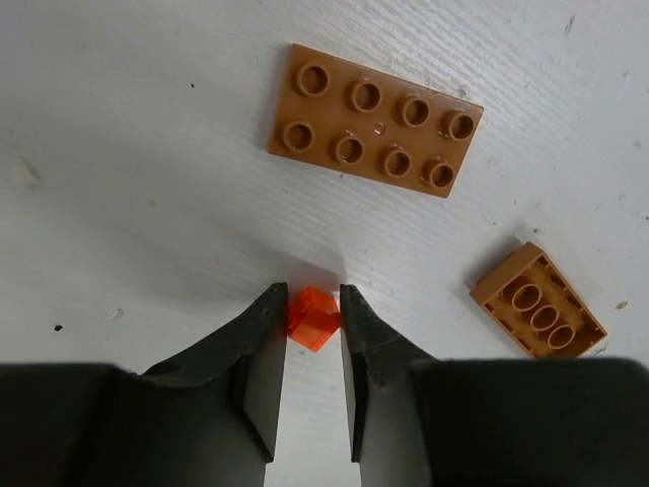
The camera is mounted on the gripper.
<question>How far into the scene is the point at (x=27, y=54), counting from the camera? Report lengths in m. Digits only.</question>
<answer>0.105</answer>
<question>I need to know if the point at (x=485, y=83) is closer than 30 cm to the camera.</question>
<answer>Yes.</answer>
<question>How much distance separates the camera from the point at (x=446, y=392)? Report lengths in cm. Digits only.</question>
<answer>3.3</answer>
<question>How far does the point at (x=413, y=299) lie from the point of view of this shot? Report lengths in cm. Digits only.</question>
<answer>16.3</answer>
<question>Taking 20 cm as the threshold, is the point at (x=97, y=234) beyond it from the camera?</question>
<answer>No.</answer>
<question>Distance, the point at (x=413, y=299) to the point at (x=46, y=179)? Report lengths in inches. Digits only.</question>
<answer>5.3</answer>
